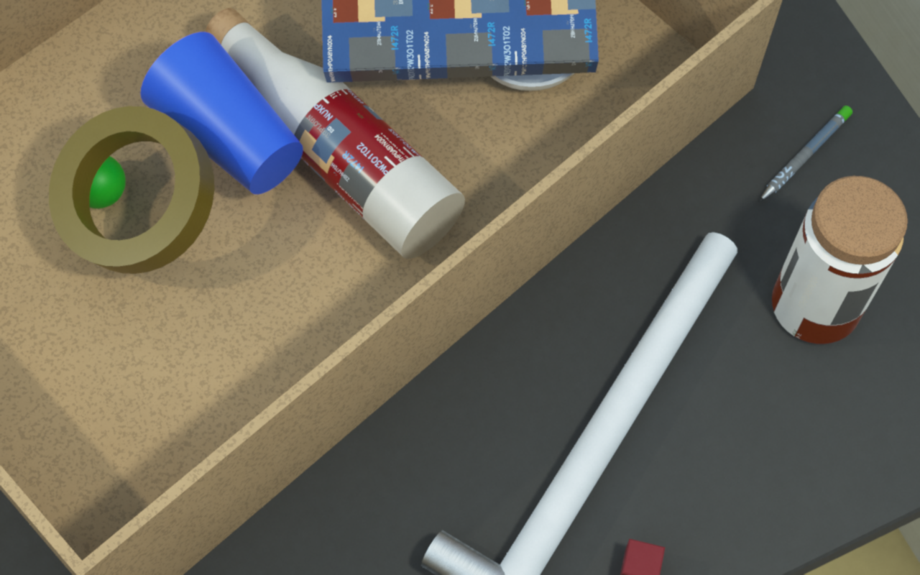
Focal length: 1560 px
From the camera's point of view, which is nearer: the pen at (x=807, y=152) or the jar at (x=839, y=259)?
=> the jar
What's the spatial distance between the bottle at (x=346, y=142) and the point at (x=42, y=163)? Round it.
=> 23 cm
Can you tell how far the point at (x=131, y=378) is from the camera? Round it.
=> 106 cm
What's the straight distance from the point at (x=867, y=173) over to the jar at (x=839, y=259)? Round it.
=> 19 cm
